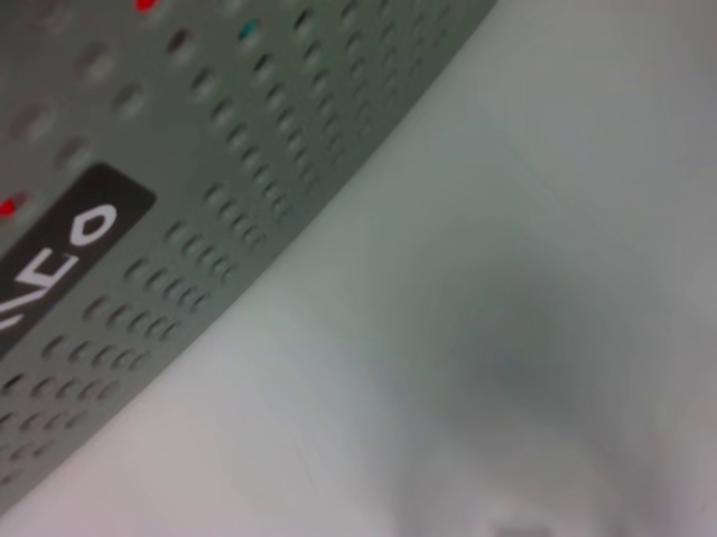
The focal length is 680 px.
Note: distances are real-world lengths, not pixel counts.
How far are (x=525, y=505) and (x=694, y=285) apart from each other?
0.258 feet

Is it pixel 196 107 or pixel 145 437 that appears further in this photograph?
pixel 145 437

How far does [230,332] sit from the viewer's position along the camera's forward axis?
0.671 feet

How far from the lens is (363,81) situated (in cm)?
15.4

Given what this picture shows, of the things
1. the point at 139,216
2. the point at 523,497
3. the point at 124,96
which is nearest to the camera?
the point at 124,96

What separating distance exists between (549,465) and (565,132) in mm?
98

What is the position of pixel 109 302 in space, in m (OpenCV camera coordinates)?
(-0.046, 0.006, 0.130)

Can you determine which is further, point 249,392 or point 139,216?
point 249,392

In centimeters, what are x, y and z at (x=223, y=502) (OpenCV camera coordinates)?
(-3.7, 6.6, 19.7)

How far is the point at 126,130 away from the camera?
0.312 feet

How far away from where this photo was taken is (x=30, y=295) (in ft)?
0.35

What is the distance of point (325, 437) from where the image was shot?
0.20 m

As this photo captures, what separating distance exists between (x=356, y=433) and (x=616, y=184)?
0.348ft

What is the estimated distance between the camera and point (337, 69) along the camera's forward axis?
0.450 ft

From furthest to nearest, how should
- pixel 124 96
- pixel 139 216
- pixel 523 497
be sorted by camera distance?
pixel 523 497 > pixel 139 216 > pixel 124 96

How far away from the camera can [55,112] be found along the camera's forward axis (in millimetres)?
82

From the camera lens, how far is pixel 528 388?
19.5 centimetres

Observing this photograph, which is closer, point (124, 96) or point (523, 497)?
point (124, 96)

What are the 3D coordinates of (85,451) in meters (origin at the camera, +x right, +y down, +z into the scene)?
(-0.078, 0.053, 0.202)

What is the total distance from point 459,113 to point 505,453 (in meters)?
0.10

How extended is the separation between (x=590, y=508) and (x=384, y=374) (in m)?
0.07

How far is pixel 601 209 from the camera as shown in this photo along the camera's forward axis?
0.20 meters

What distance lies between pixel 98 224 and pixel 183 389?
0.10m
